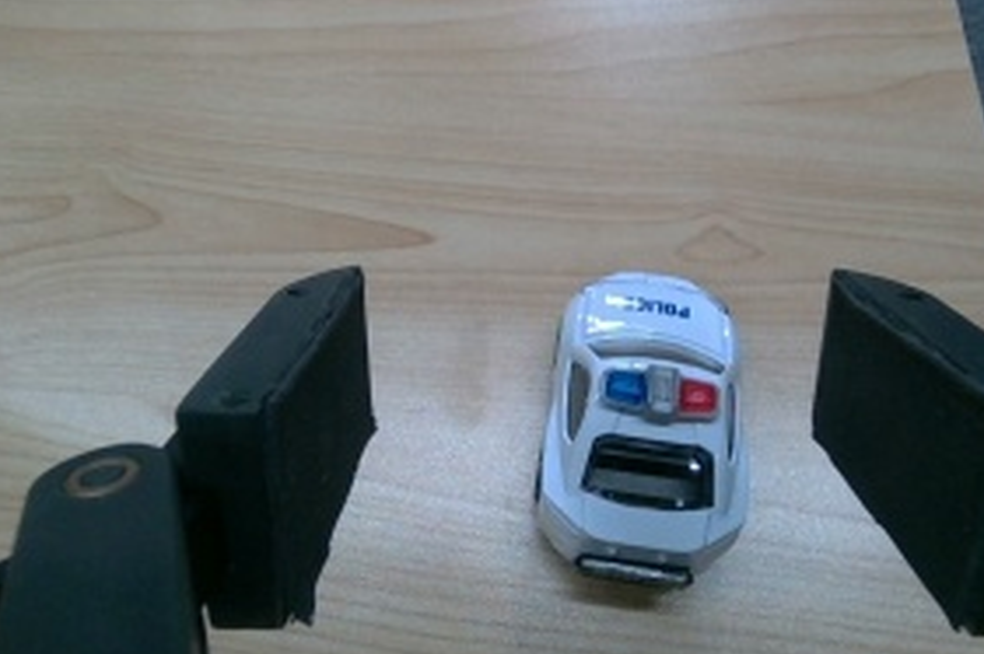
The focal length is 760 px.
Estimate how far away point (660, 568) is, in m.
0.14
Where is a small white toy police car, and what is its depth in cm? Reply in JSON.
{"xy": [646, 463], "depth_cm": 14.1}
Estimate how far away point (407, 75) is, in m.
0.22
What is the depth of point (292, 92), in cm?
21.9
